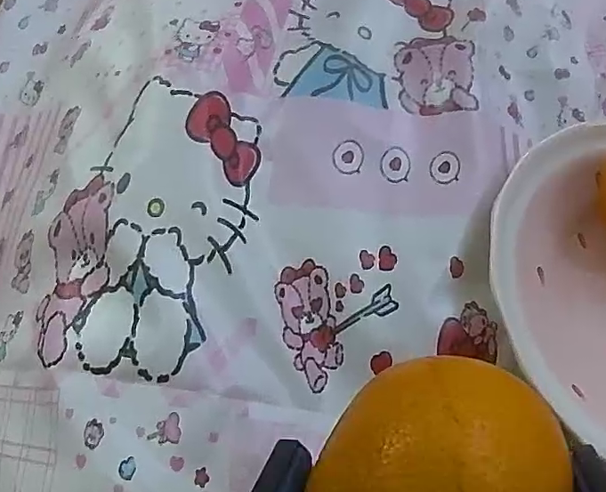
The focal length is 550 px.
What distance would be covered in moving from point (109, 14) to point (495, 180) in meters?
0.244

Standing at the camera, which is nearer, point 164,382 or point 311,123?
point 164,382

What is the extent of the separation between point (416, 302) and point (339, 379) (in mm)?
46

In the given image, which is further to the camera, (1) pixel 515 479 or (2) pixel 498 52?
(2) pixel 498 52

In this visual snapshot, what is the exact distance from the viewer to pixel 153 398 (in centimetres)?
19.4

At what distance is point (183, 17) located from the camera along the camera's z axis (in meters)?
0.278

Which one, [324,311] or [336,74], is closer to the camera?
[324,311]

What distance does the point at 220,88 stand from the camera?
25.7 centimetres

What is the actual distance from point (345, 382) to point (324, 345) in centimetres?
1.7

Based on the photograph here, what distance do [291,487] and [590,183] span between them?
0.750 ft

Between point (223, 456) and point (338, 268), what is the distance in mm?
90

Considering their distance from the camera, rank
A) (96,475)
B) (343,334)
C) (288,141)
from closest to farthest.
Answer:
(96,475)
(343,334)
(288,141)

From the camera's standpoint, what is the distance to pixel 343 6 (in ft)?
1.000

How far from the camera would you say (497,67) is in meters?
0.282

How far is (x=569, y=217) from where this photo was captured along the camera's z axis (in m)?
0.247

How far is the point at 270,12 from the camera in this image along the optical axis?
0.295 metres

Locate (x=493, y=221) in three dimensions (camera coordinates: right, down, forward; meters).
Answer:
(0.080, -0.011, 0.221)

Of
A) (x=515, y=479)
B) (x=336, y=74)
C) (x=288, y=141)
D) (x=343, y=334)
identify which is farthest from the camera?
(x=336, y=74)

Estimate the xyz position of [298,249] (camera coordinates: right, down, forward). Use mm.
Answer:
(-2, 1, 231)

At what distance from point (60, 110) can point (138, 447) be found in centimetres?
18.8

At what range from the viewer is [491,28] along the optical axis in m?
0.293

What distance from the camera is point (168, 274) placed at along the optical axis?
0.213 metres

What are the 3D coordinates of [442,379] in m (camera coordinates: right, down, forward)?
(0.025, 0.024, 0.096)
